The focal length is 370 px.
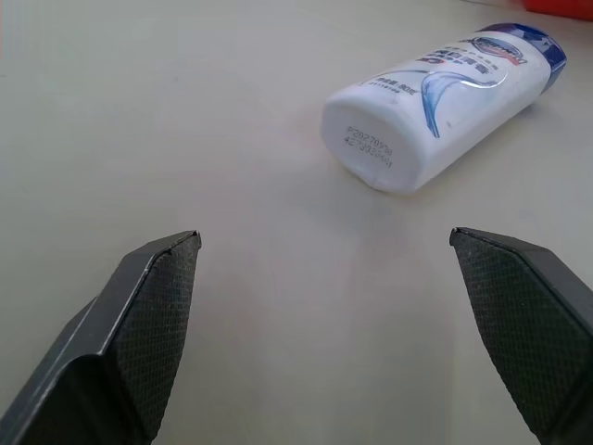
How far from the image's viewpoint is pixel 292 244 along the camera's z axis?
11.9 cm

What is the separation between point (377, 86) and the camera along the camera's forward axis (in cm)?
12.8

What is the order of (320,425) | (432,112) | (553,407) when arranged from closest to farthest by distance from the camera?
(553,407), (320,425), (432,112)

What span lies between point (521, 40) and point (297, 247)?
15.3 centimetres

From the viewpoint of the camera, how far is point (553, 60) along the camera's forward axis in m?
0.177

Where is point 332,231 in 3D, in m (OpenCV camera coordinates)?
(0.014, 0.003, 0.125)

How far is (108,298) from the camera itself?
0.063 meters

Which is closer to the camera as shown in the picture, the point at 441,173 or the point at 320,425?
the point at 320,425

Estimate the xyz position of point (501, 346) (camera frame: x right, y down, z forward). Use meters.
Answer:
(0.044, 0.026, 0.076)

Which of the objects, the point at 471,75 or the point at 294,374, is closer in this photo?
the point at 294,374

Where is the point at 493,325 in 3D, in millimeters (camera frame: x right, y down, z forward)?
(44, 23, 79)

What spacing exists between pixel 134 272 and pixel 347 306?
61mm

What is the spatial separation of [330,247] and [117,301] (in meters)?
0.072

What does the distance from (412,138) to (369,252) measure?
0.132 ft

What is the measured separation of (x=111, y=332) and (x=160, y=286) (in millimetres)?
16

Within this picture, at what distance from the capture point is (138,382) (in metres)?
0.062

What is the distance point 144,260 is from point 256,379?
0.041m

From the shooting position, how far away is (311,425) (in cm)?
8.5

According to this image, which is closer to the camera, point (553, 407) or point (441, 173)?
point (553, 407)

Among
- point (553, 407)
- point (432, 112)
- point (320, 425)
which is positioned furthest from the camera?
point (432, 112)

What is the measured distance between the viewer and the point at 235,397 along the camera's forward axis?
85mm

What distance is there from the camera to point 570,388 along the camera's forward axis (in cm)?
5.9

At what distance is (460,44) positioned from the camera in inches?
6.42
